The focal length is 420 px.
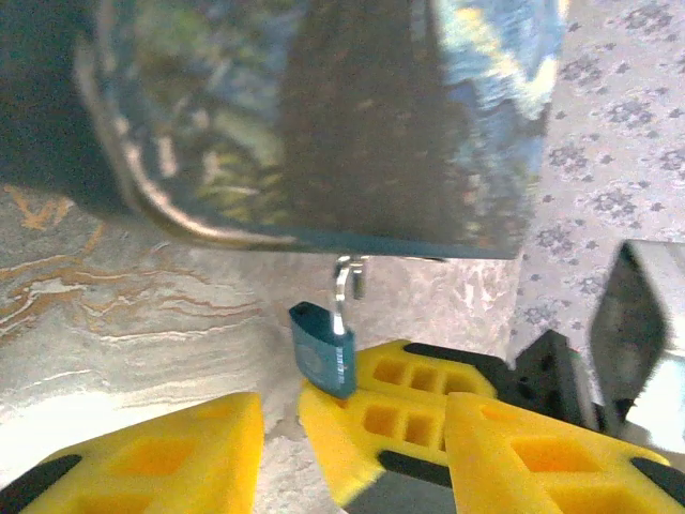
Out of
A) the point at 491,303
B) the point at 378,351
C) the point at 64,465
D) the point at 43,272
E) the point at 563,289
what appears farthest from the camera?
the point at 563,289

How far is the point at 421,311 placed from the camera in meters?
0.292

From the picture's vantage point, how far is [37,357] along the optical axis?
0.315 ft

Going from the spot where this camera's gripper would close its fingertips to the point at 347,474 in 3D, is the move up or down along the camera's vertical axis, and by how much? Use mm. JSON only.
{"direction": "down", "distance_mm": 31}

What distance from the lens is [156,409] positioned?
125 mm

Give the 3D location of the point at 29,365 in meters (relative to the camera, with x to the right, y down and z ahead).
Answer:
(-0.073, 0.025, 0.095)

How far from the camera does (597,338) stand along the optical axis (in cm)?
13.1

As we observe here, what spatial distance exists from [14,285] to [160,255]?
3.5 centimetres

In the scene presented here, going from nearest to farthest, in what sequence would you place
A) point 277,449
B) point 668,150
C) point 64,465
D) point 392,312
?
1. point 64,465
2. point 277,449
3. point 392,312
4. point 668,150

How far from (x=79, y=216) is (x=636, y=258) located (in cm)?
13.9

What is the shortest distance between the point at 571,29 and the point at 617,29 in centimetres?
5.5

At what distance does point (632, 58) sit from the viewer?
0.536 meters

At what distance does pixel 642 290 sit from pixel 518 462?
68 millimetres

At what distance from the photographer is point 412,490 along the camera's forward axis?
0.119 m

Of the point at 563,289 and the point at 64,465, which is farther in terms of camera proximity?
the point at 563,289

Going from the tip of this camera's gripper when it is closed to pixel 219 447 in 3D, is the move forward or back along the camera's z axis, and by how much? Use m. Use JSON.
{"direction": "back", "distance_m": 0.026}

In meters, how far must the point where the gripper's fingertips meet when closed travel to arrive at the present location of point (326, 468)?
0.058

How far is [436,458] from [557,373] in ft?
0.190

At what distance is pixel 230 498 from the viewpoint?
0.235 feet

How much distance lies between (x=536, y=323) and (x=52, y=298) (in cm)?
63.9

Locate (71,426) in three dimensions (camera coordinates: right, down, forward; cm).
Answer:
(-7.0, 4.3, 10.5)

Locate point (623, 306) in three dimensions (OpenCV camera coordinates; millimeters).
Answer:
(76, 14, 115)

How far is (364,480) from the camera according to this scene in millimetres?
123

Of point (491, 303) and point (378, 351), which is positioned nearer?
point (378, 351)

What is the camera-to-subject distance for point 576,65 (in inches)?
22.43

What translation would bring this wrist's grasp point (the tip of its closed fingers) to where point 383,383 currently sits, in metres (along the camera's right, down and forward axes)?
(0.011, 0.008, 0.049)

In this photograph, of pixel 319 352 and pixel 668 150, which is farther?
pixel 668 150
